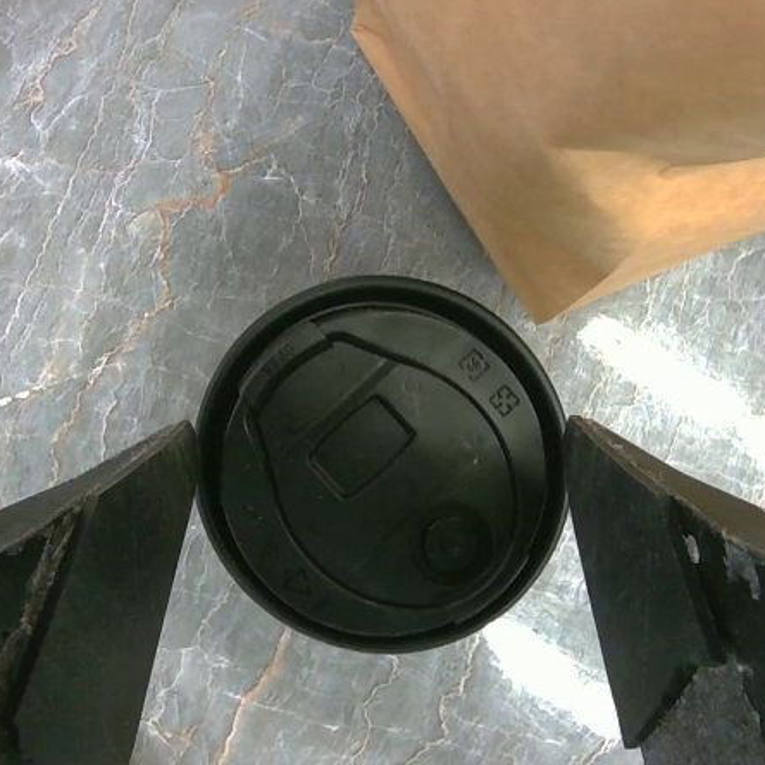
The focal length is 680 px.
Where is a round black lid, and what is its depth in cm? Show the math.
Pixel: (383, 497)
Endpoints: (381, 278), (381, 650)
Span in pixels = 650 - 278 = 372 px
Actual span: about 8.2 cm
Depth = focal length * actual span / span in pixels = 680 * 8.2 / 372 = 15.0 cm
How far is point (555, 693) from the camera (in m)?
0.243
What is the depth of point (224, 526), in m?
0.150
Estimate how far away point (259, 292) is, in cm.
25.6
